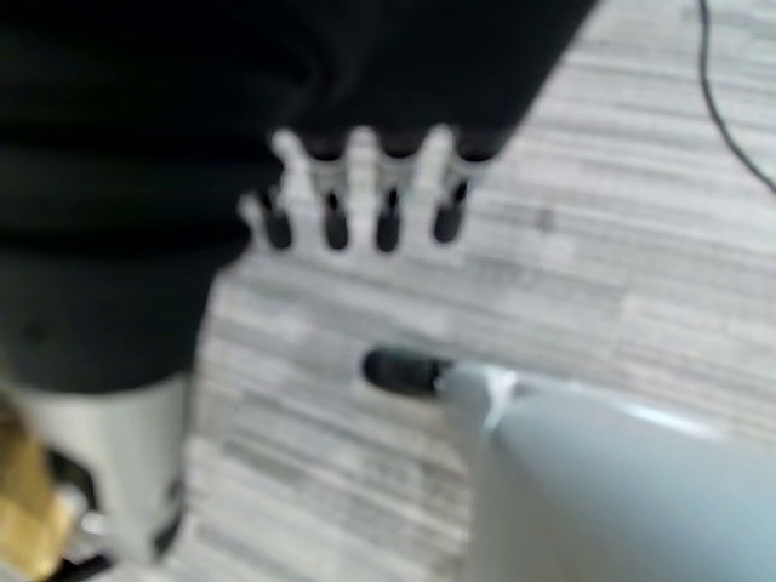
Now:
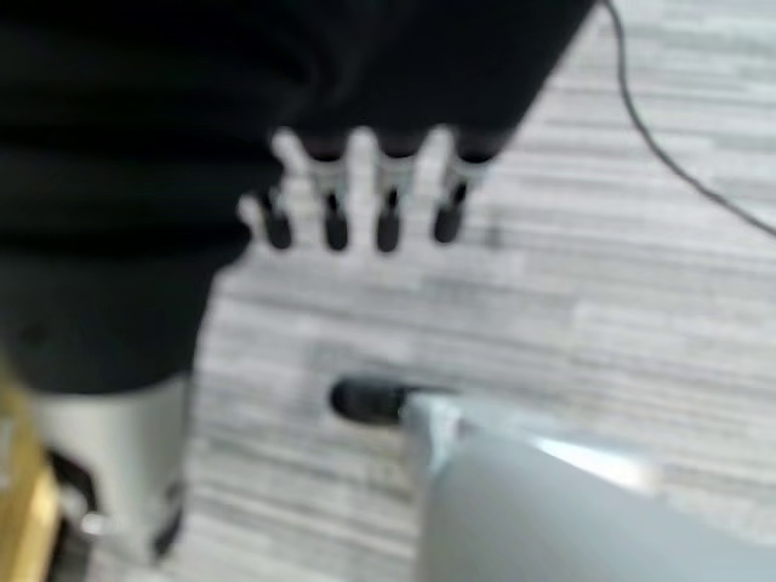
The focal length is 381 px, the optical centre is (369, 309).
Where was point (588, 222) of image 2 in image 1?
[649, 213]
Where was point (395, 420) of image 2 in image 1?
[430, 390]
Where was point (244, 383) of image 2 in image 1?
[282, 341]
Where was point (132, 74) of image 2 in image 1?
on the gripper
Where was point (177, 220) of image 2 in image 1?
on the gripper
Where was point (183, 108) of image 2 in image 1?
on the gripper
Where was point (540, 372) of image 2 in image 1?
[579, 361]
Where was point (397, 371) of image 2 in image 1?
[431, 345]
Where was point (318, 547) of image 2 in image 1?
[338, 503]
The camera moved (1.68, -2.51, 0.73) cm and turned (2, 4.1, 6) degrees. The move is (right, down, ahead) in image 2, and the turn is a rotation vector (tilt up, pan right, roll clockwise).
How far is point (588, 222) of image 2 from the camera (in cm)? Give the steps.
In image 1: (649, 213)
Lens distortion: small
With the camera's turn undone = (649, 213) rotated by (-2, -4.1, -6) degrees = (597, 205)
Shift in y = 205 − 222 = -17 px
Pixels from centre = 205 − 309 = -104 px
Depth = (focal length × move down − pixels from centre × move ahead) ÷ shift = (381 × (-2.51) − (-104) × 0.73) ÷ (-17) = (-956.31 − (-75.92)) ÷ (-17) = -880.39 ÷ (-17) = 51.8 cm
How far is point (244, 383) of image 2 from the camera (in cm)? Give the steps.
In image 1: (282, 341)
Lens distortion: small
With the camera's turn undone = (282, 341) rotated by (-2, -4.1, -6) degrees = (257, 366)
Shift in y = 366 − 383 = -17 px
Pixels from centre = 366 − 309 = 57 px
Depth = (focal length × move down − pixels from centre × move ahead) ÷ shift = (381 × (-2.51) − 57 × 0.73) ÷ (-17) = (-956.31 − 41.61) ÷ (-17) = -997.92 ÷ (-17) = 58.7 cm
